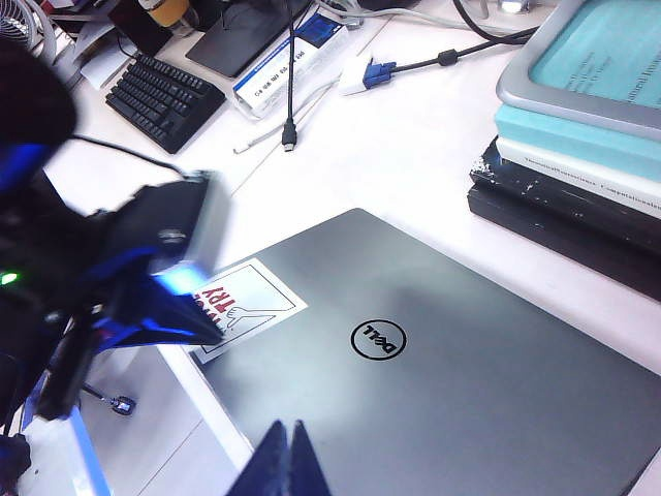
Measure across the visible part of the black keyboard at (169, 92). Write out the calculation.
True span: about 13.1 cm
Edges: (140, 130), (185, 72)
Apparent span = sqrt((185 - 140)^2 + (130 - 72)^2) = 73 px
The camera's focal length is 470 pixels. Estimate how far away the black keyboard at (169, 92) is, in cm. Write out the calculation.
Depth = focal length * true span / apparent span = 470 * 13.1 / 73 = 84.3 cm
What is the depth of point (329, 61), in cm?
70.9
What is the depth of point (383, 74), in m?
0.61
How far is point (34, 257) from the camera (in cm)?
24.0
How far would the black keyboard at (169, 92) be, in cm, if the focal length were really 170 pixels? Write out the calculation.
Depth = focal length * true span / apparent span = 170 * 13.1 / 73 = 30.5 cm
